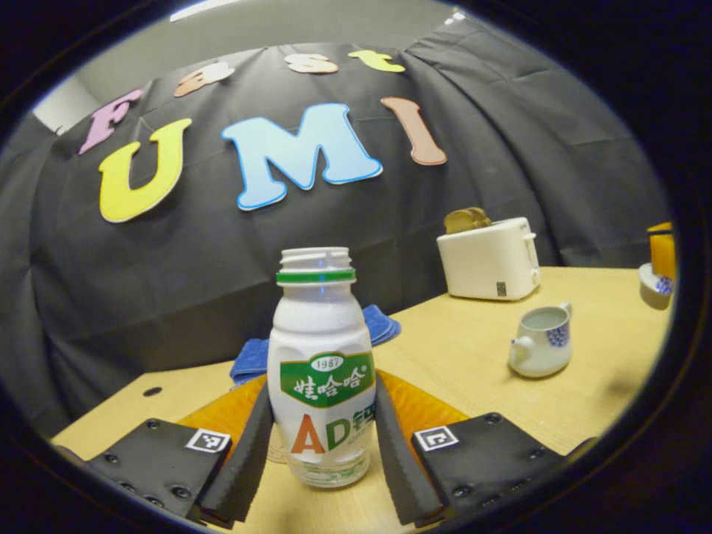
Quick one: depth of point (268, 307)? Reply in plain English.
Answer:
543 millimetres.
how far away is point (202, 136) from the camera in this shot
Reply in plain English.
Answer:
455 millimetres, roughly.
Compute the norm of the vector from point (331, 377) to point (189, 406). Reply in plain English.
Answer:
About 402 millimetres apart.
